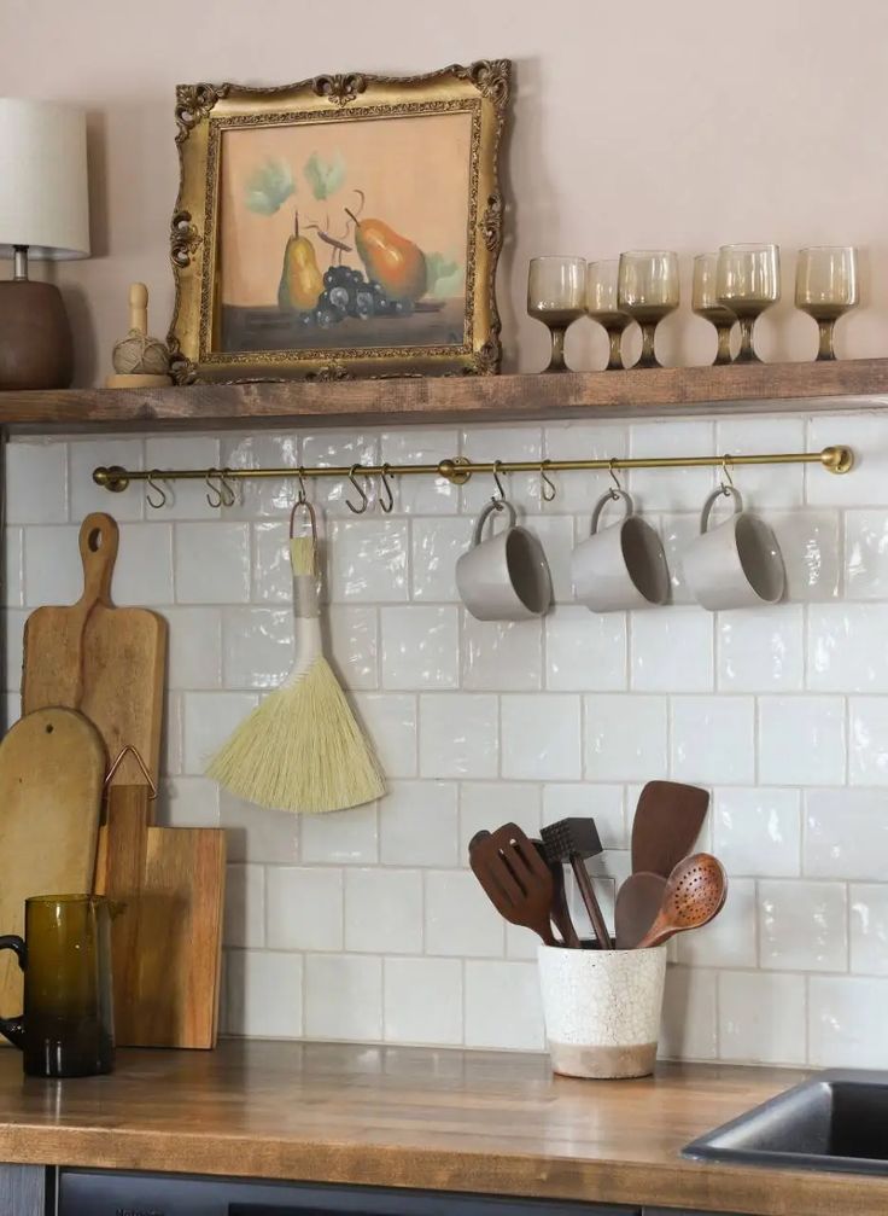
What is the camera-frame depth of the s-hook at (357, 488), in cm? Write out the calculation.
Edge pixels: (350, 467), (360, 514)
True span parallel to the image plane ≈ 7.0 cm
Apparent span = √((360 - 350)² + (514 - 467)²) = 48 px
Focal length ≈ 1780 px
Distance = focal length · true span / apparent span = 1780 · 7.0 / 48 = 259.6 cm
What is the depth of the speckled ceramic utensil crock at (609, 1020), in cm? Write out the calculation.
Edge pixels: (602, 949), (602, 1080)
True span parallel to the image plane ≈ 16.6 cm
Apparent span = 1080 - 949 = 131 px
Distance = focal length · true span / apparent span = 1780 · 16.6 / 131 = 225.6 cm
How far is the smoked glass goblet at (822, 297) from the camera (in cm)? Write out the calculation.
Edge pixels: (826, 246), (826, 361)
True span parallel to the image plane ≈ 14.2 cm
Apparent span = 361 - 246 = 115 px
Distance = focal length · true span / apparent span = 1780 · 14.2 / 115 = 219.8 cm
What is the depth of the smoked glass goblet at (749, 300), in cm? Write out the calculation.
Edge pixels: (747, 244), (747, 363)
True span parallel to the image plane ≈ 14.8 cm
Apparent span = 363 - 244 = 119 px
Distance = focal length · true span / apparent span = 1780 · 14.8 / 119 = 221.4 cm
